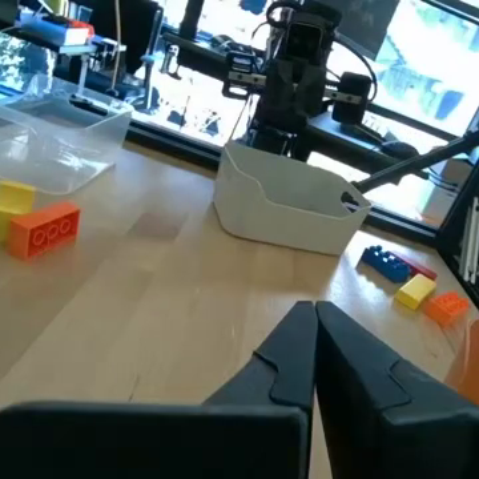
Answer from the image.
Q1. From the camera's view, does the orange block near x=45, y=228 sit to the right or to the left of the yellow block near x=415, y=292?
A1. left

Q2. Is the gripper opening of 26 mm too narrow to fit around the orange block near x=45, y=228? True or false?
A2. true

